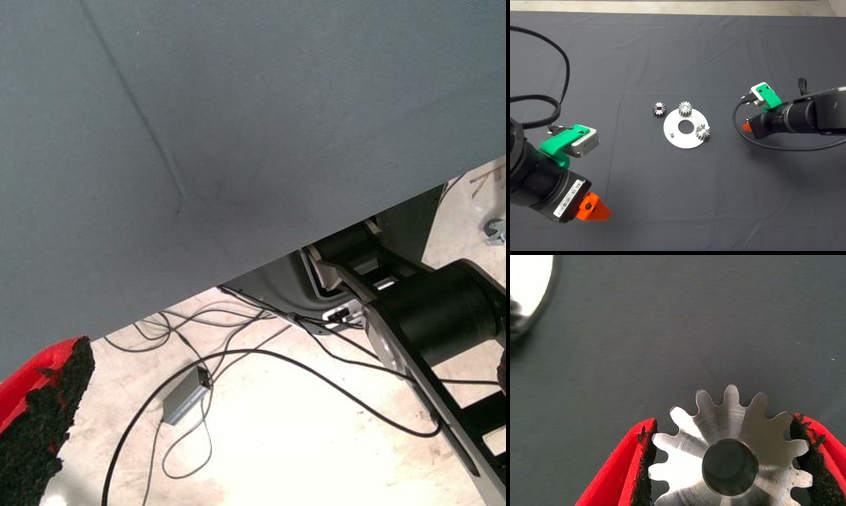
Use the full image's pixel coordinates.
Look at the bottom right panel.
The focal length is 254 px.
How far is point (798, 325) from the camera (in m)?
0.164
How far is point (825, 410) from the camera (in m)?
0.162
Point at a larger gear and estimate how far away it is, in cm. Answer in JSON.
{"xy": [729, 469], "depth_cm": 7.4}
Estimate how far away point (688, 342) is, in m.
0.161
